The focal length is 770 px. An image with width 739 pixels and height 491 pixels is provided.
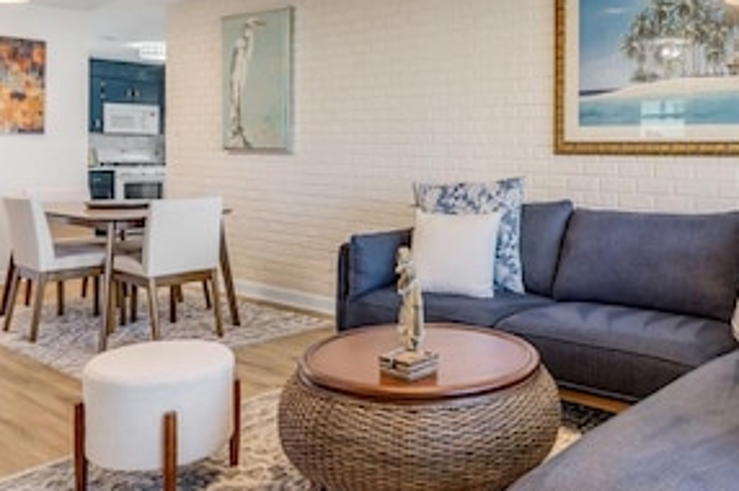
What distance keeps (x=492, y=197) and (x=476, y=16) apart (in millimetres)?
1176

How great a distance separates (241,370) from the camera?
412 centimetres

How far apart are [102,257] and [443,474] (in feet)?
11.0

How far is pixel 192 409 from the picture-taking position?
2623mm

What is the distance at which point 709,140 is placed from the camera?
3396 millimetres

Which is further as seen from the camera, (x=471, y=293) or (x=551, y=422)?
(x=471, y=293)

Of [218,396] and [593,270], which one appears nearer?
[218,396]

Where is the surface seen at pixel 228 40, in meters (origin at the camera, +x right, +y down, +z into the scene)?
(-1.07, -1.60, 5.94)

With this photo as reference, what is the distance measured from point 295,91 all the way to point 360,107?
67 centimetres

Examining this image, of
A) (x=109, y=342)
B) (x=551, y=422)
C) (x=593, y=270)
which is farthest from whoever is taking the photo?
(x=109, y=342)

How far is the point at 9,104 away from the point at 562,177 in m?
4.88

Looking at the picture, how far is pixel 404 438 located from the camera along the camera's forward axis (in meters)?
2.23

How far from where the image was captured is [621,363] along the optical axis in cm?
287

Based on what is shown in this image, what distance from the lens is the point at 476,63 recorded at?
4.31m

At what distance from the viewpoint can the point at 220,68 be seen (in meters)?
6.08

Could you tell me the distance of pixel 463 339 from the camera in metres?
2.81

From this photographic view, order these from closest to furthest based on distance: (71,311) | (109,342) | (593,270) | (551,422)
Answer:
(551,422)
(593,270)
(109,342)
(71,311)

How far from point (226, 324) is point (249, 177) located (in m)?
1.29

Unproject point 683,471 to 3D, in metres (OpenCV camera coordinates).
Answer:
(0.67, 0.47, 1.64)

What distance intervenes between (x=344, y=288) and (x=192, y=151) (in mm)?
3111

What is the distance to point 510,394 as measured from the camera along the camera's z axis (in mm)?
2325

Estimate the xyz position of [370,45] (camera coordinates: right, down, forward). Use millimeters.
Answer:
(18, -1305, 4911)

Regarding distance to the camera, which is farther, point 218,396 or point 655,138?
point 655,138
